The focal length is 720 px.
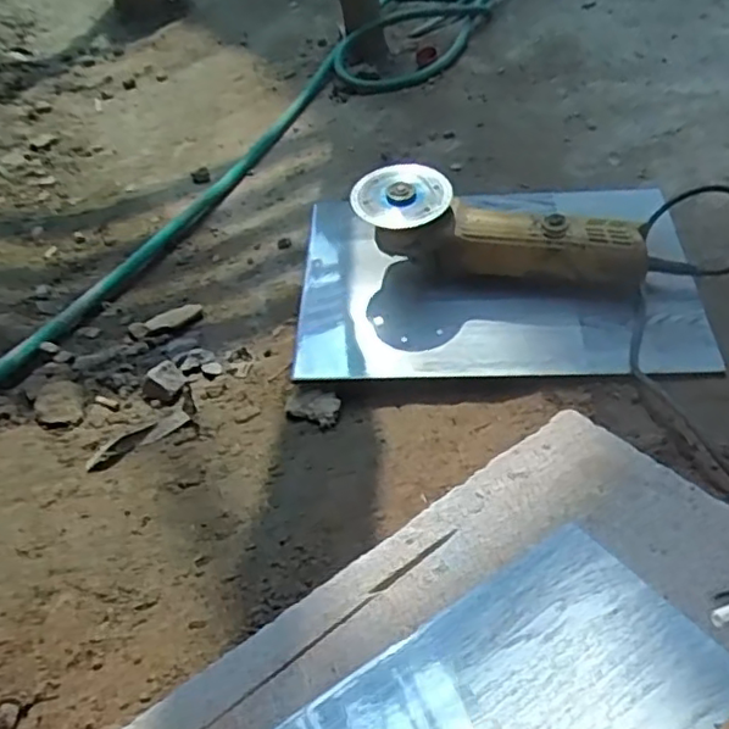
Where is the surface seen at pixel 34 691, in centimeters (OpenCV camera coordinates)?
(-21.8, 21.6, 47.8)

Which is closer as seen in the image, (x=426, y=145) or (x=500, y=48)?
(x=426, y=145)

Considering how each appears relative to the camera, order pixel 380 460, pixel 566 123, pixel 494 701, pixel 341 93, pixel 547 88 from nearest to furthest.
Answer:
pixel 494 701, pixel 380 460, pixel 566 123, pixel 547 88, pixel 341 93

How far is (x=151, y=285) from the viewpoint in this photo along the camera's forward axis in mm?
915

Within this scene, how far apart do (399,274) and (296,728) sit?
47.2 centimetres

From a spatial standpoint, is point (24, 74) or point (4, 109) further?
point (24, 74)

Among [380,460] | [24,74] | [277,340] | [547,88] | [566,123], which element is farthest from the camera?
[24,74]

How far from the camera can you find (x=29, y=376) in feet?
2.51

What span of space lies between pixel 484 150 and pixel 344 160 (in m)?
0.21

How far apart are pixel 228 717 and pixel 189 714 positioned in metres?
0.02

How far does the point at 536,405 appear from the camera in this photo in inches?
25.97

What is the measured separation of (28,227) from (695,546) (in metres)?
0.98

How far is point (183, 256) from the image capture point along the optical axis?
3.159ft

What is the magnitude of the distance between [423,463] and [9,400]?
429 millimetres

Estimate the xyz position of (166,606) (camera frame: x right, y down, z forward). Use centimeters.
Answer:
(-14.5, 17.7, 53.0)

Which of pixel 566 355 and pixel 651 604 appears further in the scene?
pixel 566 355

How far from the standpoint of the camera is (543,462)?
0.50 m

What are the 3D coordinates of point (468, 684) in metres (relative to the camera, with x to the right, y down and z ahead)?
(0.054, 0.164, 0.372)

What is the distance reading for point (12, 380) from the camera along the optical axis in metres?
0.76

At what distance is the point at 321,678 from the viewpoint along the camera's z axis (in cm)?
39.1

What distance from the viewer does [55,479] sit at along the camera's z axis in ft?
2.08

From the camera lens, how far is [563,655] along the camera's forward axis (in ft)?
1.25

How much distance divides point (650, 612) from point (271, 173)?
2.943 ft
